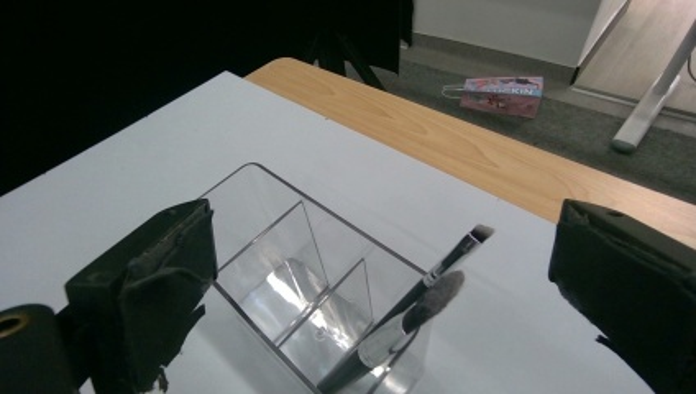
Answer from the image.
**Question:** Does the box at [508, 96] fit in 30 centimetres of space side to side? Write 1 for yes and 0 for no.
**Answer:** 1

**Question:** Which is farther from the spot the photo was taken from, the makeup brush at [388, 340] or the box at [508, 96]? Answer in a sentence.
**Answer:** My answer is the box.

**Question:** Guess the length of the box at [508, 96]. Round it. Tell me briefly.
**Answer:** 27 centimetres.

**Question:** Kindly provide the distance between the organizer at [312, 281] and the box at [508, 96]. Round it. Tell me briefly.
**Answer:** 131 centimetres

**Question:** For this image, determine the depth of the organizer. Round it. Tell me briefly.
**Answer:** Around 23 centimetres.

